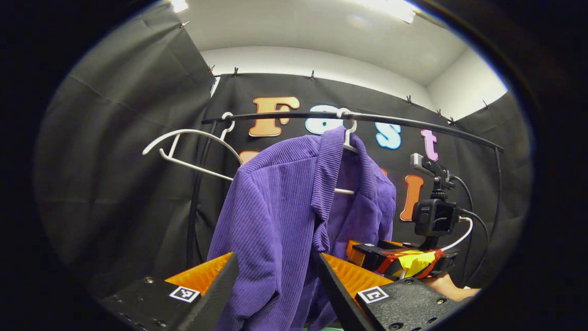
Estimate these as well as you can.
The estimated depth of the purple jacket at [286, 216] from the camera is 21.3 centimetres.
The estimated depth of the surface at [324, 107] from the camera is 94.4 centimetres.
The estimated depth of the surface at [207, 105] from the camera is 95.1 centimetres.
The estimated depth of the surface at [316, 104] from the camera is 95.4 centimetres.
